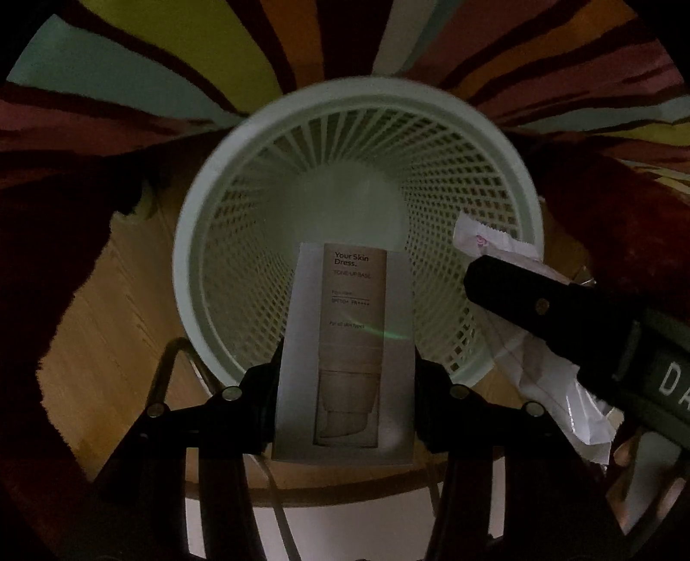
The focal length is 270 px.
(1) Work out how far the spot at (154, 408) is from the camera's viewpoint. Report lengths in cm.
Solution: 6.1
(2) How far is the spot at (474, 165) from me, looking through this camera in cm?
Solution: 15.1
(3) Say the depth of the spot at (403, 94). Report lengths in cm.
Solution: 10.4
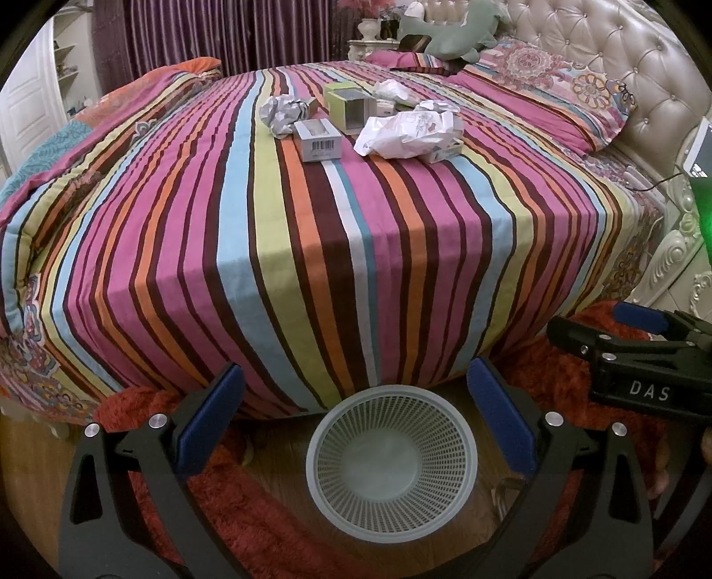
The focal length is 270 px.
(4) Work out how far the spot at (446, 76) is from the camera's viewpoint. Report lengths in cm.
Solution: 88.8
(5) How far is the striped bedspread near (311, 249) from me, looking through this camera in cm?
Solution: 22.5
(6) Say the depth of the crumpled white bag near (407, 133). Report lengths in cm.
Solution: 25.7
